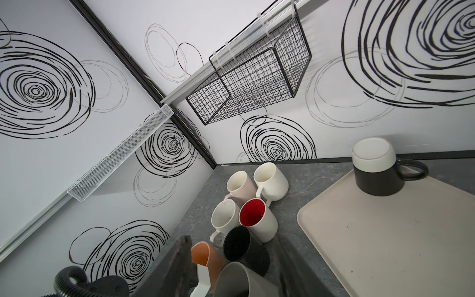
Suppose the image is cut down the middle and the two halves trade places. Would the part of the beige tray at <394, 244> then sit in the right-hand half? No
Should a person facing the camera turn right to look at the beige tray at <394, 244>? No
